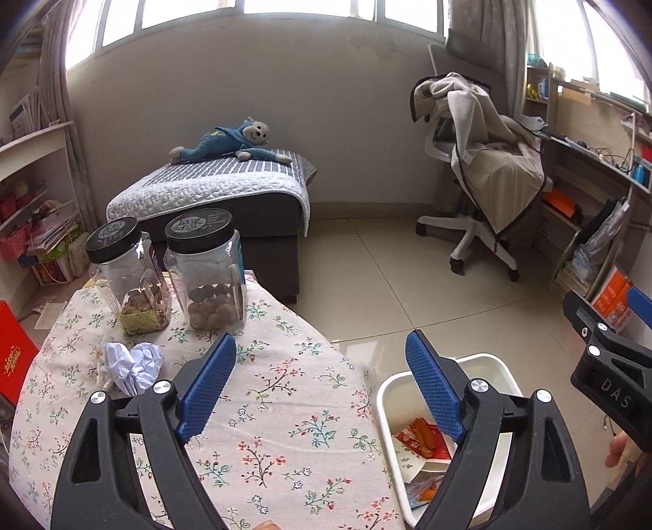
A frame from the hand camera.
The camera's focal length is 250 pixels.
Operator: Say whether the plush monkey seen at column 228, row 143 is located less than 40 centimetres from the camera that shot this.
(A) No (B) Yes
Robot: A
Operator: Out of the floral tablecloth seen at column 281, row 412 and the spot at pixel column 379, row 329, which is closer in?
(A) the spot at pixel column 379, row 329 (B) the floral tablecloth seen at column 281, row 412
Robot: B
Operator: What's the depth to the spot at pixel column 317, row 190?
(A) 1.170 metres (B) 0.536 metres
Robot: A
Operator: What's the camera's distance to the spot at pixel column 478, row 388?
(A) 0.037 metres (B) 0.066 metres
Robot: B
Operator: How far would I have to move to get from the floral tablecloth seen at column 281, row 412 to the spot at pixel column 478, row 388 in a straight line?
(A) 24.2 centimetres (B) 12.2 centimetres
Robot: A
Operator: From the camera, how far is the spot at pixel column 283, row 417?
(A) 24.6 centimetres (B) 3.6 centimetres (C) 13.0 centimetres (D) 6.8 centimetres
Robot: A
